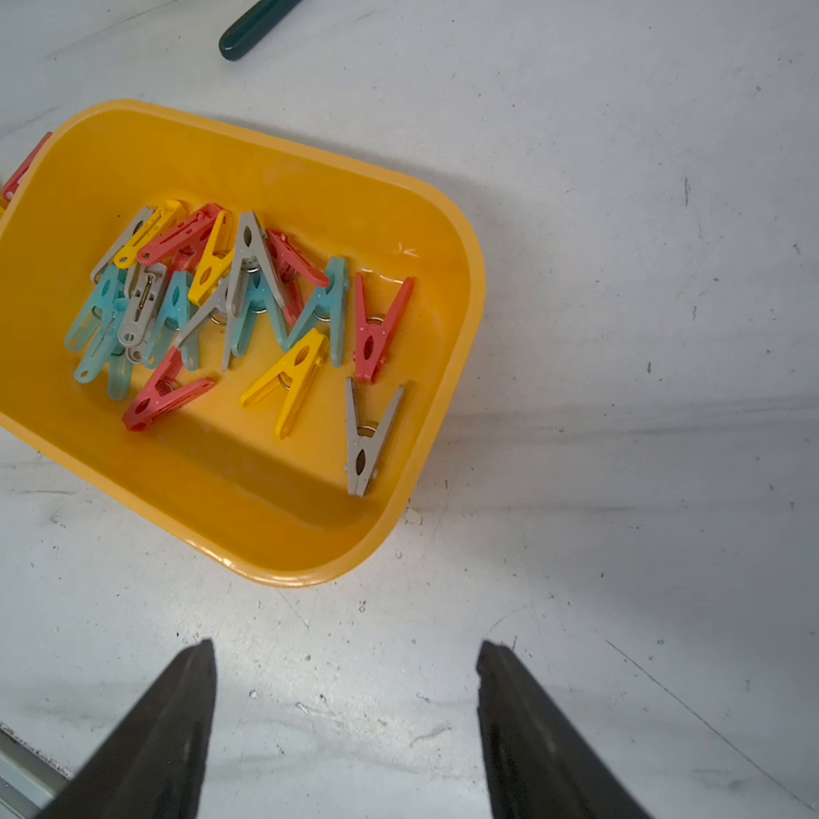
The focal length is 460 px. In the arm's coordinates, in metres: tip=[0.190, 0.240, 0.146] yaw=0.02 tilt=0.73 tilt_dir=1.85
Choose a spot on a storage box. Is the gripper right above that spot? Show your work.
Storage box: pixel (246, 489)
Going straight down, the gripper lands at: (412, 591)
Error right in the picture ≈ -0.088 m
Error up in the picture ≈ 0.047 m
Picture right, in the arm's axes = (cos(yaw), sin(yaw)) = (cos(0.02), sin(0.02)) = (1.000, 0.020)
Picture up, in the arm's axes = (-sin(yaw), cos(yaw)) = (-0.020, 1.000)
Move = error right · picture right + error up · picture up = -0.088 · (1.000, 0.020) + 0.047 · (-0.020, 1.000) = (-0.089, 0.045) m
Goal = tip + move = (0.190, 0.240) + (-0.089, 0.045) = (0.101, 0.285) m
Distance to move = √((-0.089)² + 0.045²) = 0.100 m
Lined up (within 0.02 m)? 0.100 ≥ 0.02, so no
